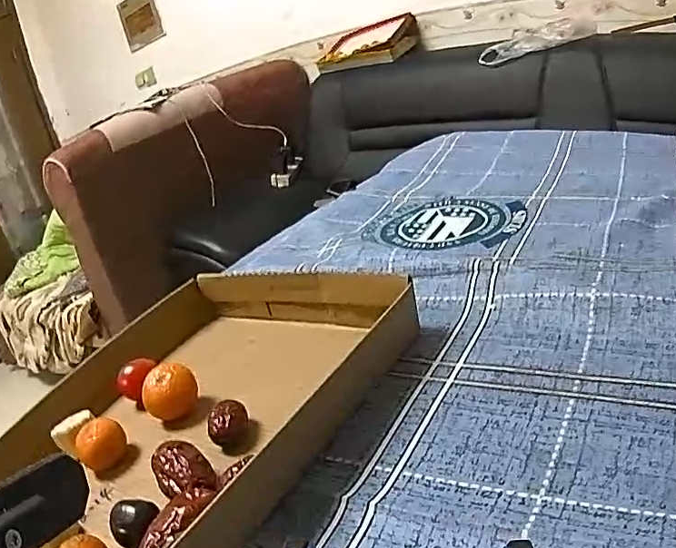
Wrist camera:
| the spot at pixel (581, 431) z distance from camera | 24.1 cm |
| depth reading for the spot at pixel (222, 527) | 21.0 cm |
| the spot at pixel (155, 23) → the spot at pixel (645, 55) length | 210.9 cm |
